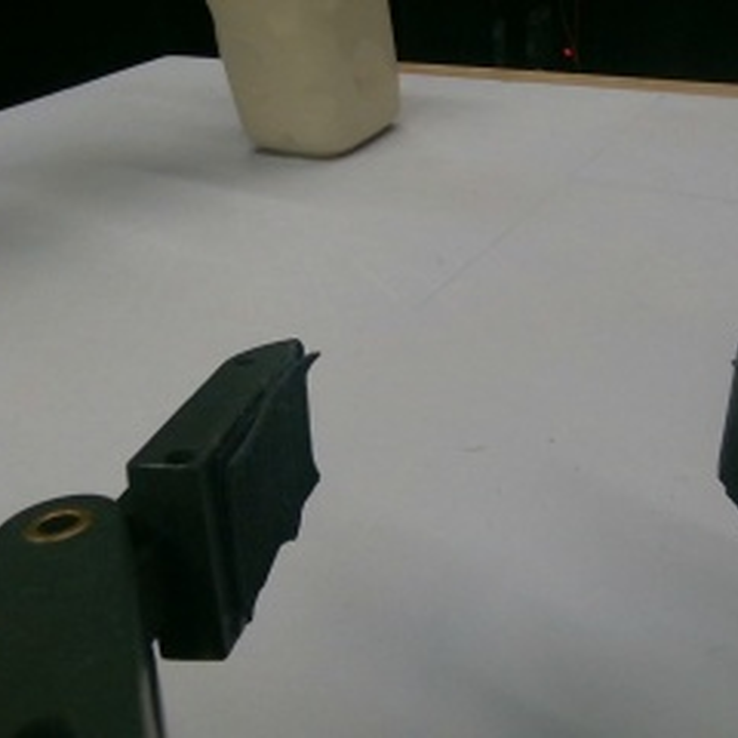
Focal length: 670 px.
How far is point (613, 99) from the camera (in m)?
0.428
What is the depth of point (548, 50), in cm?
179.2
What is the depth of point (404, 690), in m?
0.136
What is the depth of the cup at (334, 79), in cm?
38.1
